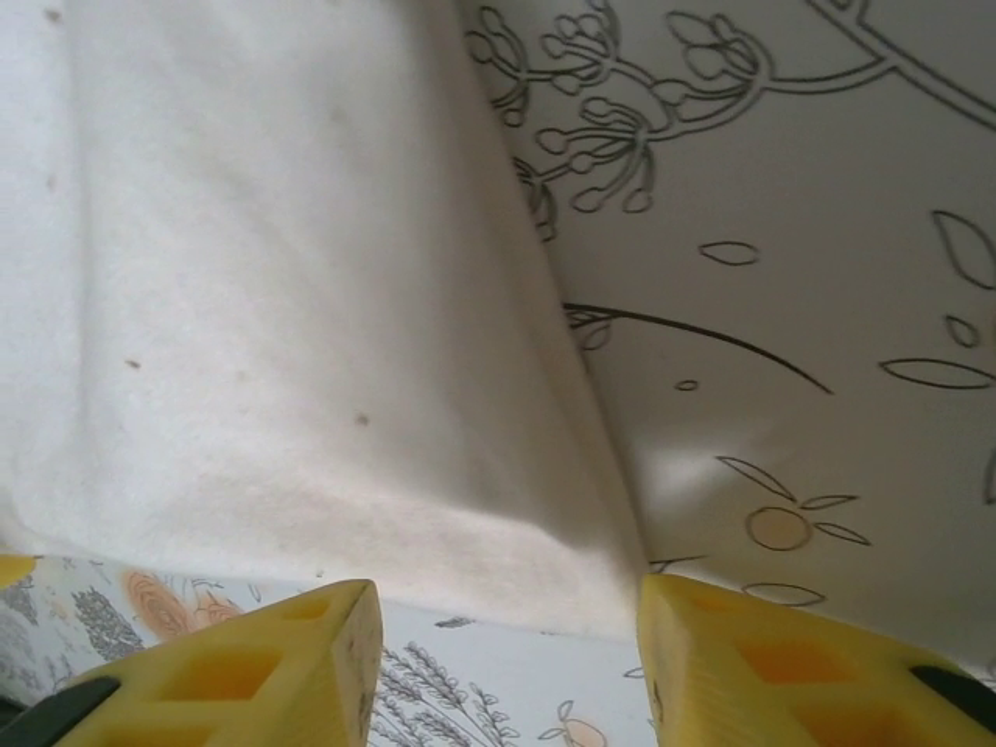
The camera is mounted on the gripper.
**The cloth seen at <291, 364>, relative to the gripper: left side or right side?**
left

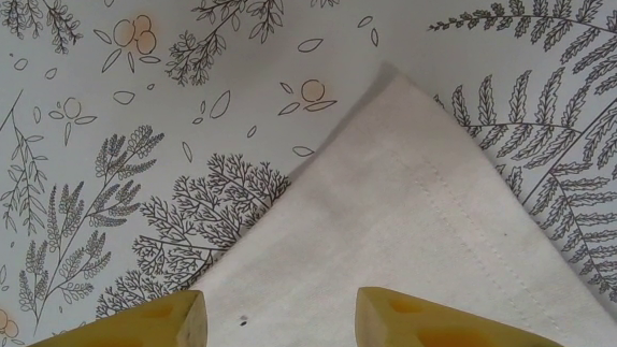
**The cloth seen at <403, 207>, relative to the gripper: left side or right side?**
right

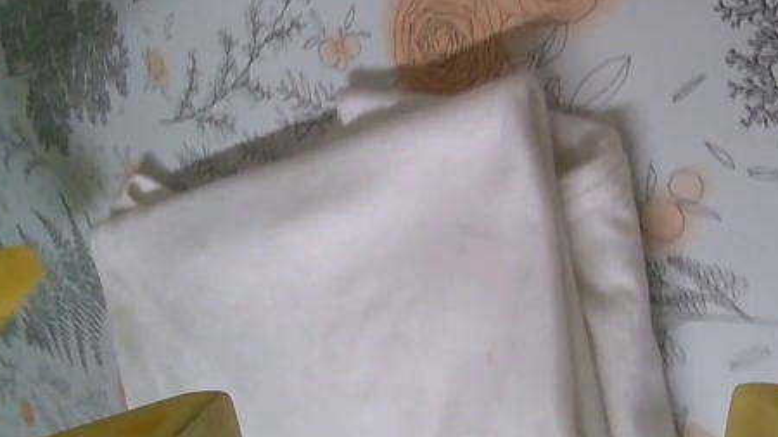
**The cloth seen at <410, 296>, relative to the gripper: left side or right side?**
left

